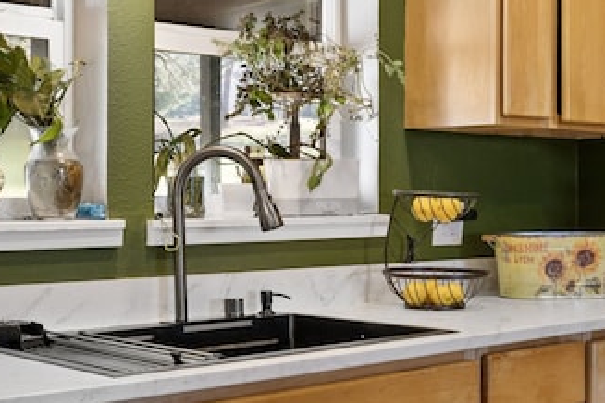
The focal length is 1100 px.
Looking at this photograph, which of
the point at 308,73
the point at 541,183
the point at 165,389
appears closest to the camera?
the point at 165,389

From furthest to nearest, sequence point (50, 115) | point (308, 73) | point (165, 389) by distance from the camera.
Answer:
point (308, 73), point (50, 115), point (165, 389)

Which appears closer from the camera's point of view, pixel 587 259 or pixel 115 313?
pixel 115 313

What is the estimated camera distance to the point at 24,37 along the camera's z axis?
2.56m

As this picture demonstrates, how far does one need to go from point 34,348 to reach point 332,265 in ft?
3.55

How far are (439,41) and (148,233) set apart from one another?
1.06m

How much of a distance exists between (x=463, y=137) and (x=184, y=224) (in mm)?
1187

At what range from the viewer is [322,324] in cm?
265

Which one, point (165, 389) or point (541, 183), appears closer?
point (165, 389)

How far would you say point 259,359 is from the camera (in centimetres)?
198

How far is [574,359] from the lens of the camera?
8.61ft

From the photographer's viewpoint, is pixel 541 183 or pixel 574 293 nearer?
pixel 574 293

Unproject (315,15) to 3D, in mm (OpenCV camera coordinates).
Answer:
(37, -540, 3222)

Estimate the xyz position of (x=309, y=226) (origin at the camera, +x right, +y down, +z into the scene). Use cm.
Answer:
(2, 7, 292)

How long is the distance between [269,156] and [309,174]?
0.12 meters

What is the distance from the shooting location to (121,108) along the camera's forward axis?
2554 millimetres

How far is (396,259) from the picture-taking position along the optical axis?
125 inches

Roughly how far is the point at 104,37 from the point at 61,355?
83cm

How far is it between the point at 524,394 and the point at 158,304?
0.87m

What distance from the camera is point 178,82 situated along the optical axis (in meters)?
2.87

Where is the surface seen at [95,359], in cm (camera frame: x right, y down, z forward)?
(-37, 29, 198)

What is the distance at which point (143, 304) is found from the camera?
2573mm

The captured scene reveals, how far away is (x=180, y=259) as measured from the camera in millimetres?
2469
